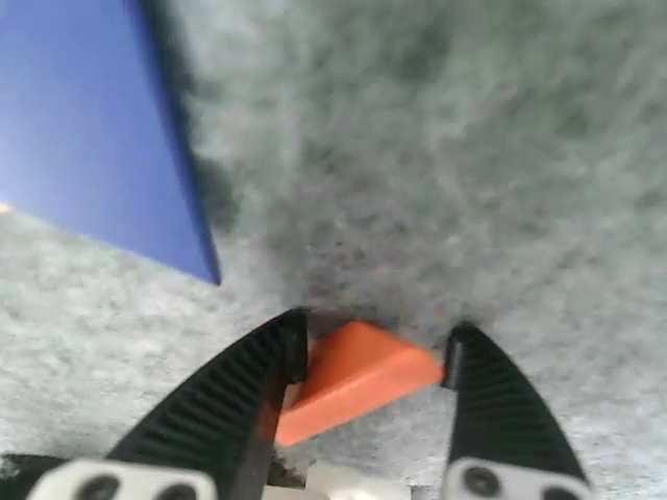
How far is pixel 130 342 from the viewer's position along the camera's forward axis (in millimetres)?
131

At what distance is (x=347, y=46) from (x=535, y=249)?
0.052 metres

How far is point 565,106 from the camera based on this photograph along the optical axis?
0.068 meters

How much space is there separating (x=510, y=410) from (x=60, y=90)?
9.0cm

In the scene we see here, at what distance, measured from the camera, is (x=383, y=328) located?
0.114m

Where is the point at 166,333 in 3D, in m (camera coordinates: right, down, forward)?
(-0.043, 0.024, 0.126)

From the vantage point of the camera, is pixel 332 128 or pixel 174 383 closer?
pixel 332 128

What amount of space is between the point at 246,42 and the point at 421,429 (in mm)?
136

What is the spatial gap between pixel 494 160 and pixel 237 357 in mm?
64

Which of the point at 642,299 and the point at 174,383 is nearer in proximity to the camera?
the point at 642,299

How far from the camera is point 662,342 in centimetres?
10.7

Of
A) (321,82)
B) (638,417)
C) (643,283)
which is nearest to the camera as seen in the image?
(321,82)

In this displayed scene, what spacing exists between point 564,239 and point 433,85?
1.60 inches

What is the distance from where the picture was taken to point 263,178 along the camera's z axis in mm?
84

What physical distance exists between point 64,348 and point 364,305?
0.299 feet

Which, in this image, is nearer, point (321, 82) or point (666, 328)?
point (321, 82)

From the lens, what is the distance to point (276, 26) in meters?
0.065

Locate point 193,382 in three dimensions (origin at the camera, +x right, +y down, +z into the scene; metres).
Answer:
(-0.026, 0.027, 0.093)

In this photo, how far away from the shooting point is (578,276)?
94mm

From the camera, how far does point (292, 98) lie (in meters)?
0.072

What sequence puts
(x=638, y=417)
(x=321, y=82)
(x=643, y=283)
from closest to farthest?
(x=321, y=82) → (x=643, y=283) → (x=638, y=417)

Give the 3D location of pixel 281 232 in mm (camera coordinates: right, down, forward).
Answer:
(-9, -2, 94)

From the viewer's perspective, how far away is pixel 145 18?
62 millimetres
